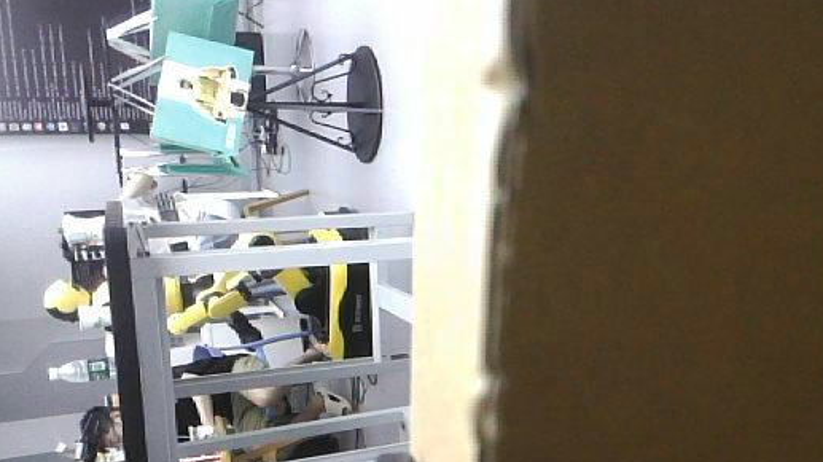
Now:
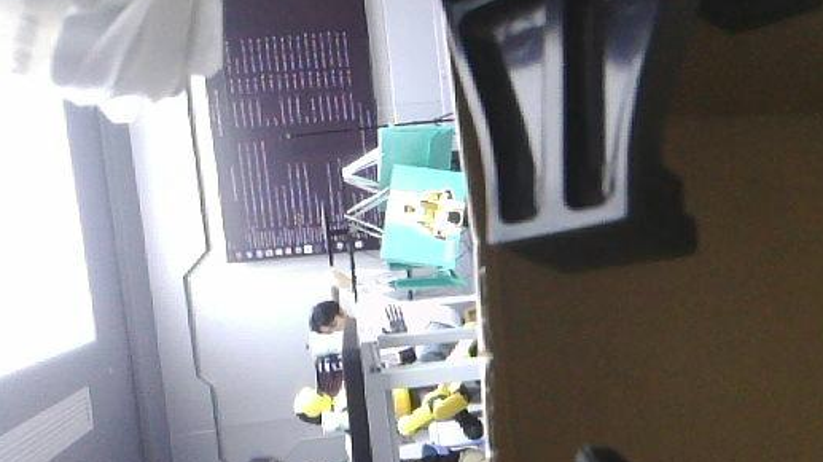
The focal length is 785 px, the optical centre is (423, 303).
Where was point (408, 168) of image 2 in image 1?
[186, 37]
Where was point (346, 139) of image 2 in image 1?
[111, 0]
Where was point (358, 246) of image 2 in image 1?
[124, 128]
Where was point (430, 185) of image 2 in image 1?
[211, 60]
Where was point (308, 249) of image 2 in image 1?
[62, 126]
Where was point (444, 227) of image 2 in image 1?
[226, 108]
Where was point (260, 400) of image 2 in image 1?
[2, 295]
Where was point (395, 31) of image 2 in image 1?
out of view
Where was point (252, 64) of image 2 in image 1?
out of view
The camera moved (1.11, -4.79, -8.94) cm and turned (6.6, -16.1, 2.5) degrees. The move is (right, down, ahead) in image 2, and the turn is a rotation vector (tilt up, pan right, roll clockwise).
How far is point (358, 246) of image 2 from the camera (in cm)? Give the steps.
Match in image 1: (124, 128)
Lens distortion: small
Without the rotation = (124, 128) rotated by (-6.6, 16.1, -2.5) degrees = (356, 237)
Parallax in y = 237 - 246 = -9 px, too small to triangulate
Depth ≈ 477.8 cm
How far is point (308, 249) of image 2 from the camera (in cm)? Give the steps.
Match in image 1: (62, 126)
Lens distortion: small
Without the rotation = (62, 126) rotated by (-6.6, 16.1, -2.5) degrees = (304, 240)
Parallax in y = 240 - 249 = -9 px, too small to triangulate
Depth ≈ 520.2 cm
